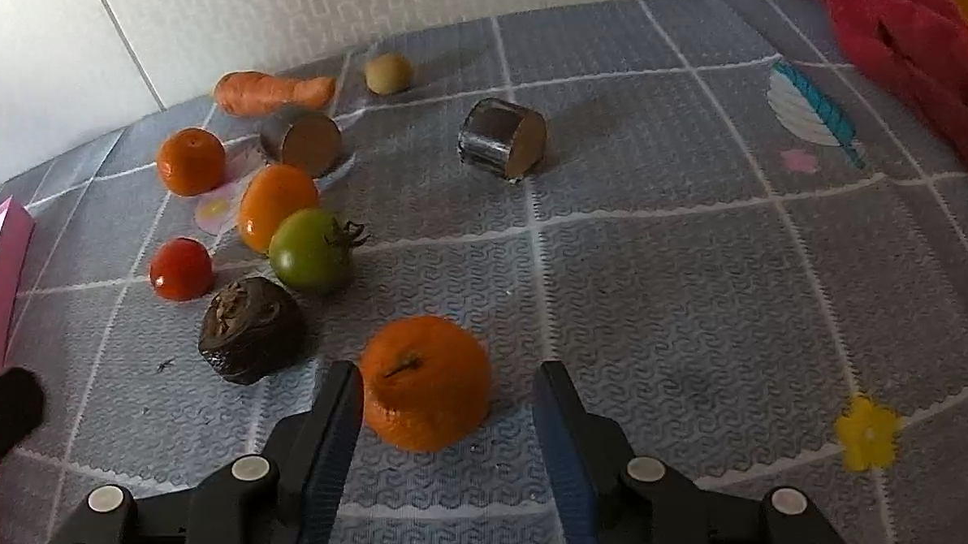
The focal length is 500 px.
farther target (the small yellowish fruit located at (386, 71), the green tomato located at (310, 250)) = small yellowish fruit
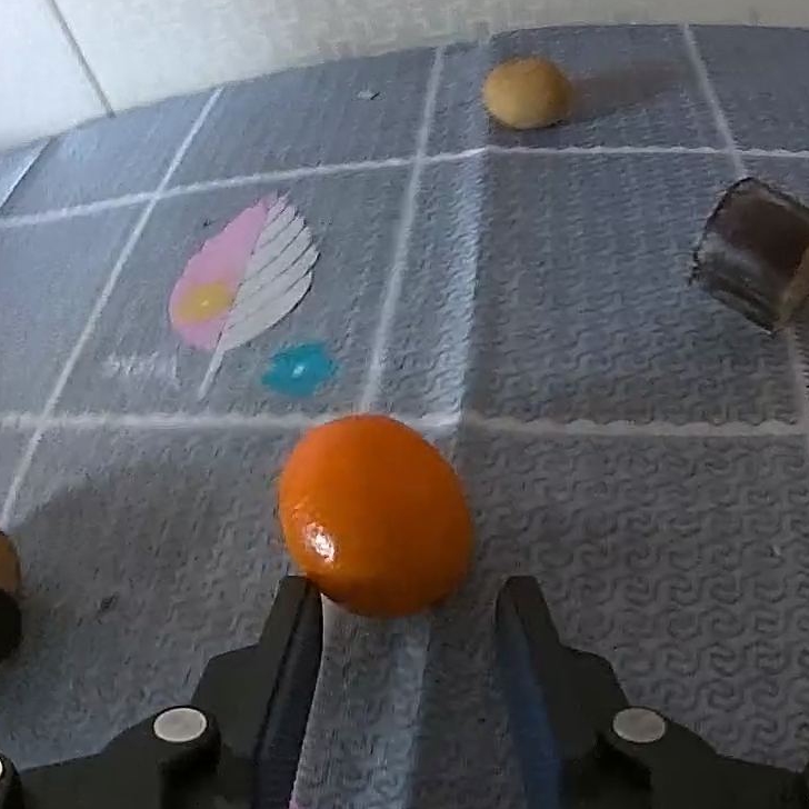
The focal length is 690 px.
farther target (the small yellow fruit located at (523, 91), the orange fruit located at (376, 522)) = small yellow fruit
